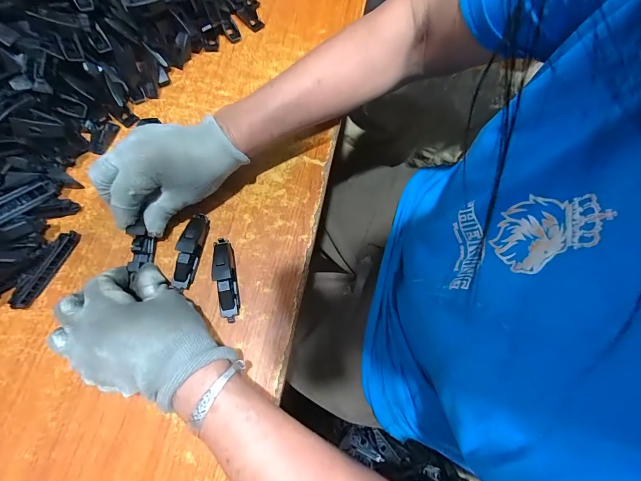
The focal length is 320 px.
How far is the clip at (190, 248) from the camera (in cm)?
31.8
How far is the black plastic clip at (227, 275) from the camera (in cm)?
31.1
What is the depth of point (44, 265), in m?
0.30
